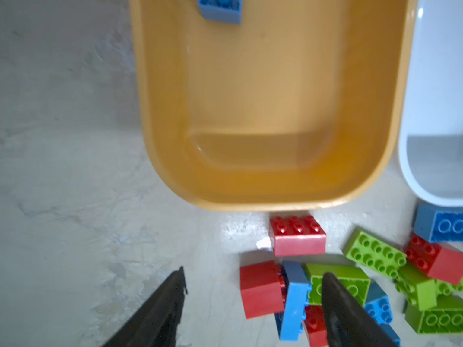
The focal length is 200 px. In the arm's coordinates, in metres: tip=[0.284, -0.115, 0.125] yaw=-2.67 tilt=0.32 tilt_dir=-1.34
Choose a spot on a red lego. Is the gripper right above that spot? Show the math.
Red lego: pixel (297, 236)
Spot straight below the gripper: (242, 204)
Offset right in the image: about 0.050 m
Offset up in the image: about -0.021 m
Image right, in the arm's axes = (cos(yaw), sin(yaw)) = (cos(-2.67), sin(-2.67)) = (-0.891, -0.454)
Image up, in the arm's axes = (-sin(yaw), cos(yaw)) = (0.454, -0.891)
Move = offset right * image right + offset up * image up = 0.050 * (-0.891, -0.454) + (-0.021) * (0.454, -0.891) = (-0.054, -0.004) m
New position = tip + move = (0.284, -0.115) + (-0.054, -0.004) = (0.230, -0.119) m
Length of the move = sqrt((-0.054)^2 + (-0.004)^2) = 0.054 m
Lined up (within 0.02 m)? 0.054 >= 0.02, so no
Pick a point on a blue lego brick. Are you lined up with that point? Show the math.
Blue lego brick: pixel (442, 224)
Spot straight below the gripper: (242, 204)
Offset right in the image: about 0.209 m
Offset up in the image: about -0.022 m
Image right, in the arm's axes = (cos(yaw), sin(yaw)) = (cos(-2.67), sin(-2.67)) = (-0.891, -0.454)
Image up, in the arm's axes = (-sin(yaw), cos(yaw)) = (0.454, -0.891)
Move = offset right * image right + offset up * image up = 0.209 * (-0.891, -0.454) + (-0.022) * (0.454, -0.891) = (-0.196, -0.075) m
New position = tip + move = (0.284, -0.115) + (-0.196, -0.075) = (0.088, -0.190) m
Length of the move = sqrt((-0.196)^2 + (-0.075)^2) = 0.210 m
Lined up (within 0.02 m)? 0.210 >= 0.02, so no
